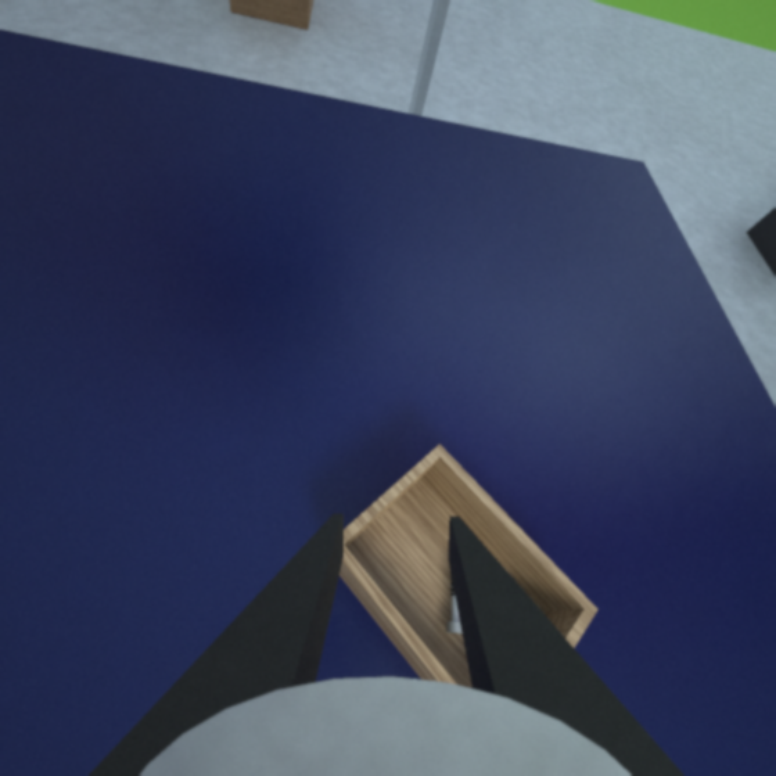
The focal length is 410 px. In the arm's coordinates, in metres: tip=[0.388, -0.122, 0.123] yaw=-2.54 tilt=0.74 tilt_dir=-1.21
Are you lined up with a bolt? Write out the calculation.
Bolt: pixel (453, 615)
Where the gripper would land if lowered straight down: (359, 566)
Offset right in the image ≈ 0.057 m
Offset up in the image ≈ -0.020 m
Image right, in the arm's axes = (cos(yaw), sin(yaw)) = (cos(-2.54), sin(-2.54)) = (-0.824, -0.566)
Image up, in the arm's axes = (-sin(yaw), cos(yaw)) = (0.566, -0.824)
Move = offset right · image right + offset up · image up = 0.057 · (-0.824, -0.566) + (-0.020) · (0.566, -0.824) = (-0.058, -0.016) m
New position = tip + move = (0.388, -0.122) + (-0.058, -0.016) = (0.330, -0.138) m
Length of the move = √((-0.058)² + (-0.016)²) = 0.060 m
Lined up (within 0.02 m)? 0.060 ≥ 0.02, so no
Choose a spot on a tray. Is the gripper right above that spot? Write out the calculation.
Tray: pixel (423, 568)
Where the gripper would land if lowered straight down: (359, 566)
Offset right in the image ≈ 0.043 m
Offset up in the image ≈ 0.004 m
Image right, in the arm's axes = (cos(yaw), sin(yaw)) = (cos(-2.54), sin(-2.54)) = (-0.824, -0.566)
Image up, in the arm's axes = (-sin(yaw), cos(yaw)) = (0.566, -0.824)
Move = offset right · image right + offset up · image up = 0.043 · (-0.824, -0.566) + 0.004 · (0.566, -0.824) = (-0.033, -0.028) m
New position = tip + move = (0.388, -0.122) + (-0.033, -0.028) = (0.355, -0.150) m
Length of the move = √((-0.033)² + (-0.028)²) = 0.043 m
Lined up (within 0.02 m)? 0.043 ≥ 0.02, so no
